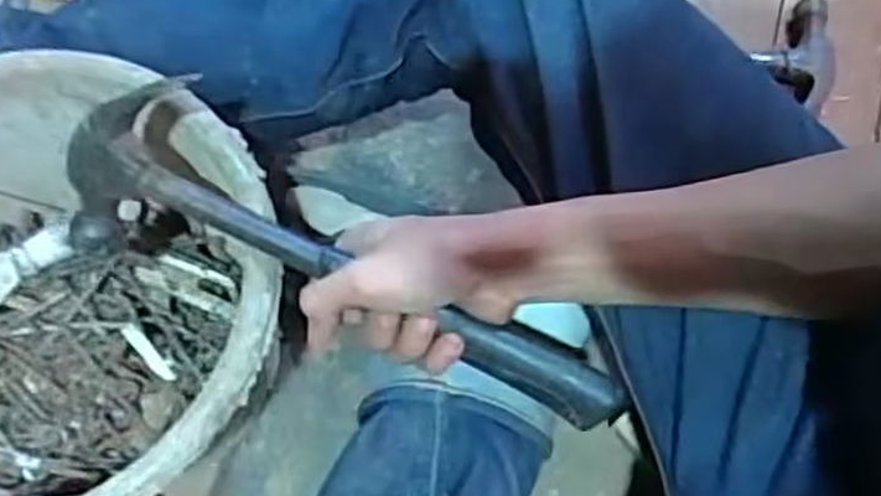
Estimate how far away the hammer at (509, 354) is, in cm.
48.4
